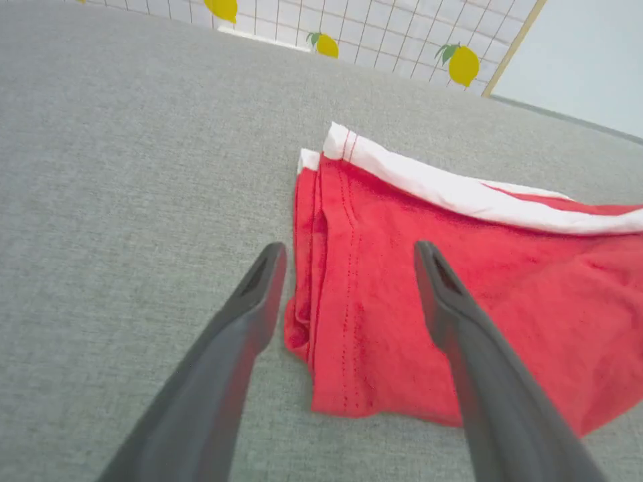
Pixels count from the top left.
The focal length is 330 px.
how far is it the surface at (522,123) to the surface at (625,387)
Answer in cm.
Roughly 26.3 cm
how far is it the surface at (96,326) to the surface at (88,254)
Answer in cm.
Roughly 3.6 cm
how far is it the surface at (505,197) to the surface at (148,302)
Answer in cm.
Roughly 19.4 cm
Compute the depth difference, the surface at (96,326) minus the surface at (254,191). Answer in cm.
Roughly -5.1 cm
